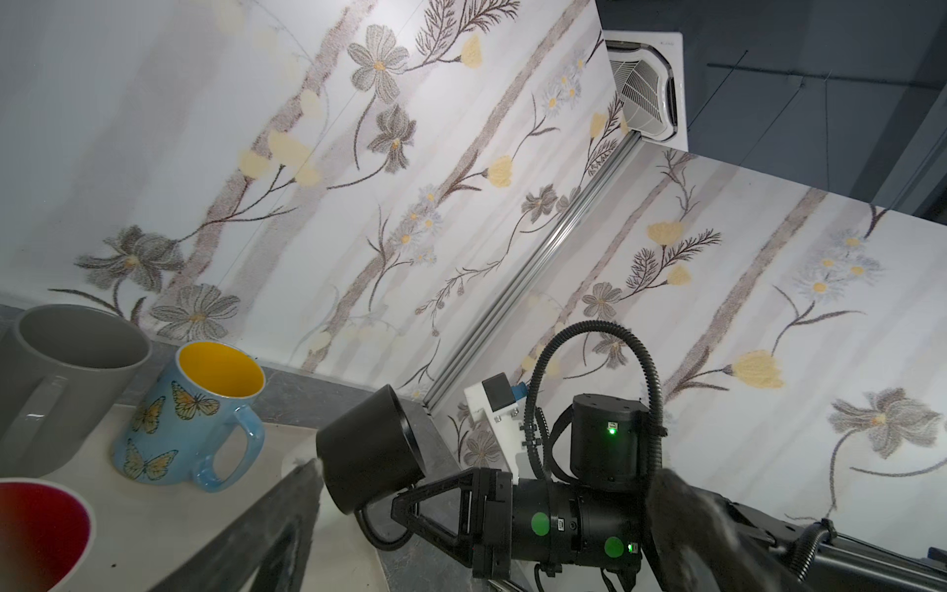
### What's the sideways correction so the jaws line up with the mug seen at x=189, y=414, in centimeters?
I'd say 27.6 cm to the left.

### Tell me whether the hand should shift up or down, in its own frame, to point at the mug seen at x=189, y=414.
The gripper should go down.

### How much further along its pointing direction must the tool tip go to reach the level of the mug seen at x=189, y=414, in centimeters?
17.2 cm from the fingertips.

